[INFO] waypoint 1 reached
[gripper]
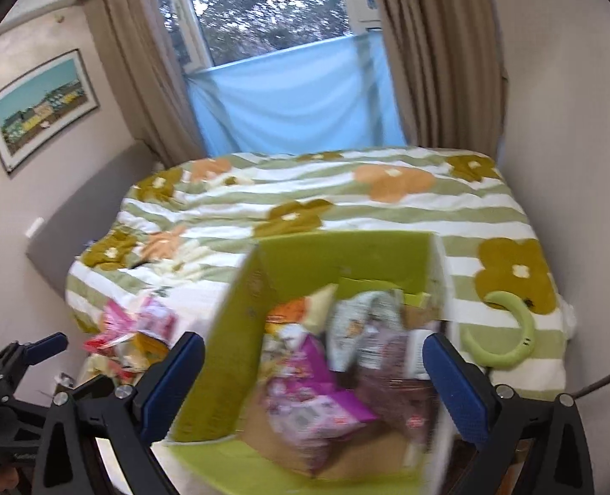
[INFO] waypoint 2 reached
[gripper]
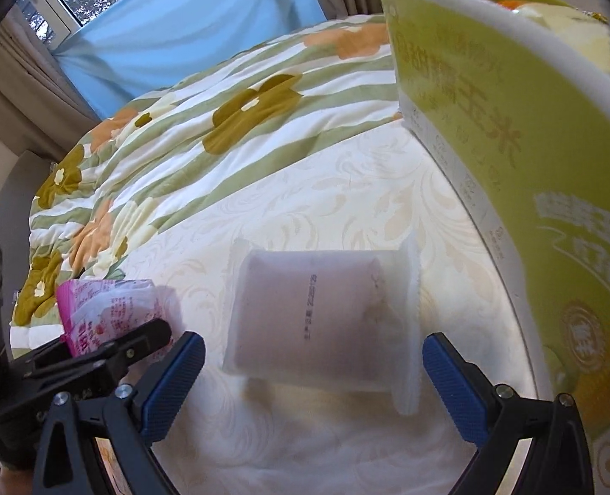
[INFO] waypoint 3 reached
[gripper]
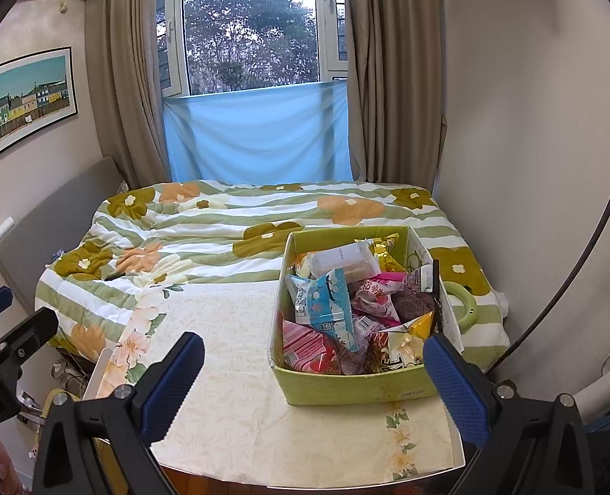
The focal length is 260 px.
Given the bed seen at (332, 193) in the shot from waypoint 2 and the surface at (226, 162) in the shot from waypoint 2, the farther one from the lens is the surface at (226, 162) in the shot from waypoint 2.
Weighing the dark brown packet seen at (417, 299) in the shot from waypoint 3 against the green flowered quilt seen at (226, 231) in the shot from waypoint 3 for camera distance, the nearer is the dark brown packet.
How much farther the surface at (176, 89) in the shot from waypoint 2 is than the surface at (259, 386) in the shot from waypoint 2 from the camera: six hundred eighty-eight millimetres.
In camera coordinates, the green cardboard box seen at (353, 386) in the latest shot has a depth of three hundred one millimetres.
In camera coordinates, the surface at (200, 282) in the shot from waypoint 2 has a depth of one hundred ninety-nine millimetres.
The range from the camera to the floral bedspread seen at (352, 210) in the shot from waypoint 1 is nine hundred three millimetres.
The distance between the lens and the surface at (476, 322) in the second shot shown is one hundred twenty-seven millimetres.
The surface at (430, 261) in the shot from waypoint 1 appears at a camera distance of three hundred eleven millimetres.
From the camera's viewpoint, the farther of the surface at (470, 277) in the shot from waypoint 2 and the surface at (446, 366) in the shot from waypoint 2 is the surface at (470, 277) in the shot from waypoint 2.
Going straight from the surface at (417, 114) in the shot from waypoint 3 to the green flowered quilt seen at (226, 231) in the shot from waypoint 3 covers one thousand four hundred seven millimetres.
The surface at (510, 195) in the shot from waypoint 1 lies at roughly seven hundred thirty-nine millimetres from the camera.
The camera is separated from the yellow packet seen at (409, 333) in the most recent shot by three hundred forty-eight millimetres.
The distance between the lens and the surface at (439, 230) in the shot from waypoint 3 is one thousand sixty millimetres.
